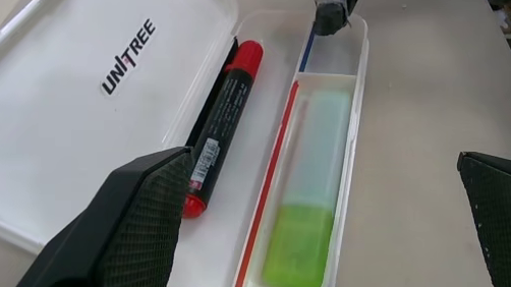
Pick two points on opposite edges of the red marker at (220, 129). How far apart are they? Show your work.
True span ≈ 1.6 cm
Edges: (206, 124), (233, 134)
Apparent span = √((233 - 206)² + (134 - 124)²) = 29 px
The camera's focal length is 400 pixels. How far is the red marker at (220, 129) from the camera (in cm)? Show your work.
Distance from the camera = focal length · true span / apparent span = 400 · 1.6 / 29 = 22.1 cm
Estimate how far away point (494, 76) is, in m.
0.245
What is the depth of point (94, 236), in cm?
6.2
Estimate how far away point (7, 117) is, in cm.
14.7
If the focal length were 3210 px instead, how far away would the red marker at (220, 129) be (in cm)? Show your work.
Distance from the camera = focal length · true span / apparent span = 3210 · 1.6 / 29 = 177.1 cm
